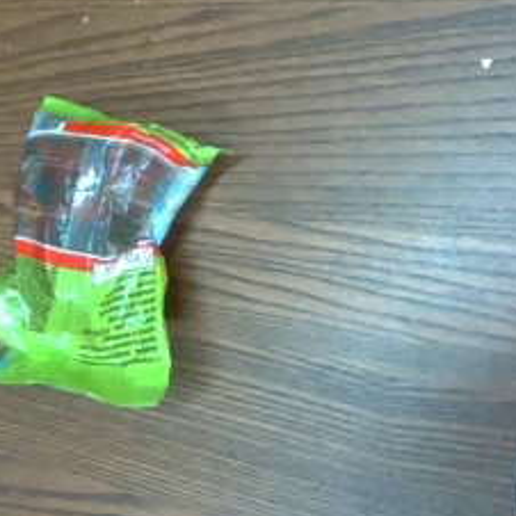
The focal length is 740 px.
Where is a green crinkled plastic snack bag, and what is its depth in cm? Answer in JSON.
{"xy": [55, 325], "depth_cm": 40.3}
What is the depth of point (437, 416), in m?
0.36
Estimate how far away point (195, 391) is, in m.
0.41
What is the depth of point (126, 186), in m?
0.41
